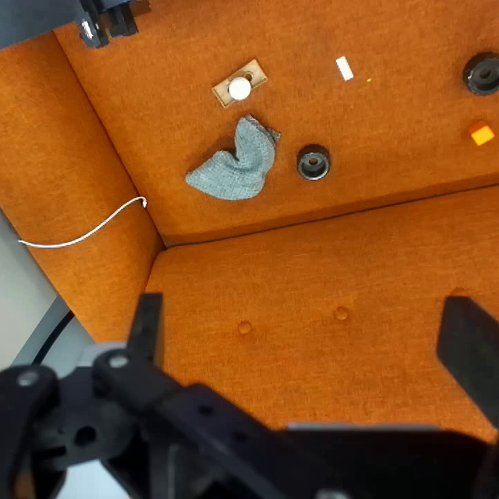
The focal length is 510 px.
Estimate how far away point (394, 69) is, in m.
0.840
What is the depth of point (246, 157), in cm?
91.1
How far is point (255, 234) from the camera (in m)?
1.054
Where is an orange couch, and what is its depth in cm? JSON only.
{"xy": [303, 274], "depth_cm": 92.8}
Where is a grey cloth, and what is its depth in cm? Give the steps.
Location: (229, 175)
Edge pixels: (211, 195), (273, 131)
Span in pixels = sqrt((273 - 211)**2 + (195 - 131)**2) = 89 px
Real span ~ 16.5 cm
Distance = focal length * real span / span in pixels = 510 * 16.5 / 89 = 94.6 cm
